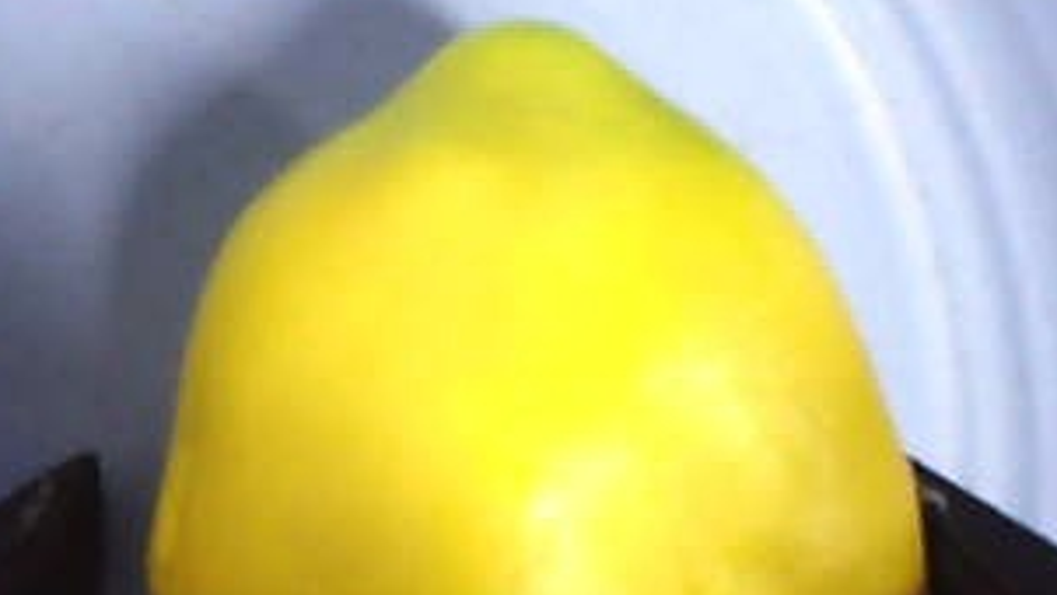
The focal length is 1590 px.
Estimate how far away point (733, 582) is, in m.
0.10
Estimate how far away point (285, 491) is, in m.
0.10
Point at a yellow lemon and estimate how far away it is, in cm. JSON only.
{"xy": [540, 565], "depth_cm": 9.2}
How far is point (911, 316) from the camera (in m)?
0.18
